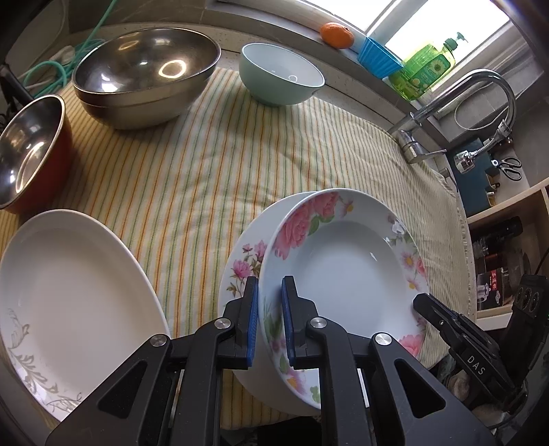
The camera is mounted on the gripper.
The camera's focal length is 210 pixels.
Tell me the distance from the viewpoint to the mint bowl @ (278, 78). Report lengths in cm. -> 17.5 cm
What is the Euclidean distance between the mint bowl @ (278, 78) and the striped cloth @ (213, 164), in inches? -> 4.4 in
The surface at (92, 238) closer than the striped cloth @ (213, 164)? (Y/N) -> Y
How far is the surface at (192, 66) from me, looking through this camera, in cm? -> 15.6 cm
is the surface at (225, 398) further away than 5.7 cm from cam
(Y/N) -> Y
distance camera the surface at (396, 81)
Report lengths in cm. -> 37.5 cm
